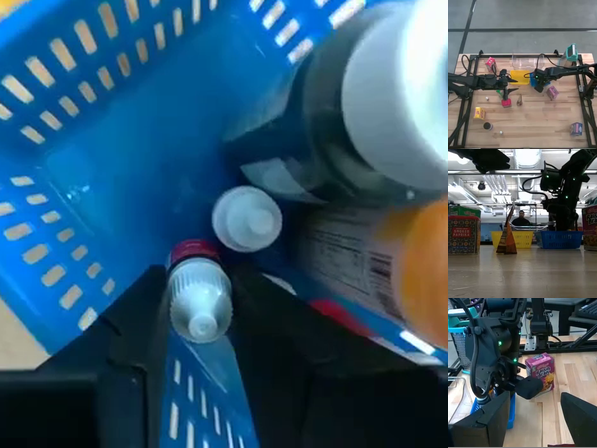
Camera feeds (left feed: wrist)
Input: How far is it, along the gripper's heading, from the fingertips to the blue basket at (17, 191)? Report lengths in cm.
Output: The blue basket at (17, 191) is 1.8 cm ahead.
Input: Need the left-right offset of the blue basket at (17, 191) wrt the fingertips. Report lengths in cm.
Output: Should be 5.3 cm to the left.
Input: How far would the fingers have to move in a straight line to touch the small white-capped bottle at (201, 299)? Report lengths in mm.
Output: 19 mm from the fingertips.
